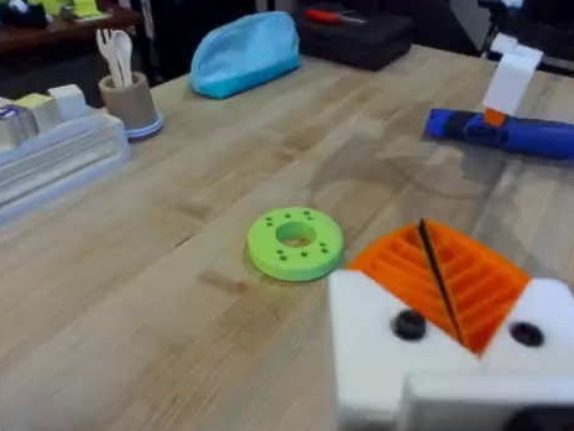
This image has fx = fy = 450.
Check: pixel (243, 395) nearer than 0.2 m to camera? (Y/N) -> N
From the camera, how far is pixel (371, 234)? A rough figure will do. -> The depth is 0.45 m.
Tell me the distance from the viewpoint to pixel (265, 129). A rough figure will do. -> About 0.62 m.
Tell me: pixel (308, 47) or pixel (62, 159), which is nearer the camera? -> The nearer one is pixel (62, 159).
what depth is pixel (66, 404) at
A rough figure will do. -> Roughly 0.31 m from the viewpoint.
Depth estimate for pixel (510, 176), please. A rough figure will do. -> Roughly 0.53 m.
